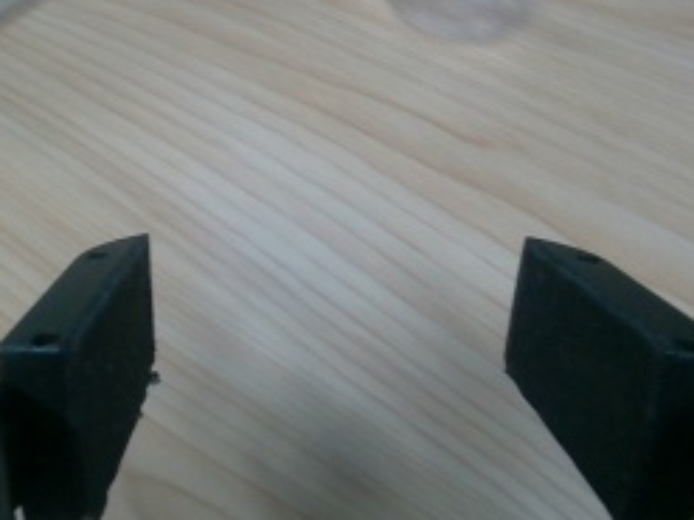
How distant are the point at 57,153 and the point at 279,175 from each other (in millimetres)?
65

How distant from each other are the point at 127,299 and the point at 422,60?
0.14 meters

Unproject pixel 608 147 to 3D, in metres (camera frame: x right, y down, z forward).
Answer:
(0.074, -0.032, 0.185)

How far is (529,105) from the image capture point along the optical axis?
0.19 meters

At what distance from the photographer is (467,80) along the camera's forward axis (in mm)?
195

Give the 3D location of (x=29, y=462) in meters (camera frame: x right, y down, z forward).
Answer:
(-0.036, 0.023, 0.066)

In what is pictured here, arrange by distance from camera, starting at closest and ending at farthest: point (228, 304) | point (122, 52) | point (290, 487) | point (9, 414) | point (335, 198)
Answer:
point (9, 414) < point (290, 487) < point (228, 304) < point (335, 198) < point (122, 52)

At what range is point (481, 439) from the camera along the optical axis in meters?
0.14

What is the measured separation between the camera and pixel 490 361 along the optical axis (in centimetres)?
14.6

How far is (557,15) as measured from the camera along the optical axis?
0.21 metres

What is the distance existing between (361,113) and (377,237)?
4.5 cm

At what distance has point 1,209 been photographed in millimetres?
156

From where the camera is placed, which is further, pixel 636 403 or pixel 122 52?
pixel 122 52

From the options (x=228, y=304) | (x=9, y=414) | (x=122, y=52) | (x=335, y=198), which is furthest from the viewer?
(x=122, y=52)

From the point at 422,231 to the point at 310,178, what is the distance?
0.03 meters

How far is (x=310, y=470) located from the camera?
129 millimetres

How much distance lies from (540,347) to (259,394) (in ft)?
0.21

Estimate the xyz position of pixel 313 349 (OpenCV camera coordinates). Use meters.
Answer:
(-0.008, 0.021, 0.144)

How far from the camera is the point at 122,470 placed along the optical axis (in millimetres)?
125

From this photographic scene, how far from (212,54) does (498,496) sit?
15.2cm

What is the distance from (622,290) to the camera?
0.09 metres

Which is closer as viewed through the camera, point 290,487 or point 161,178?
point 290,487
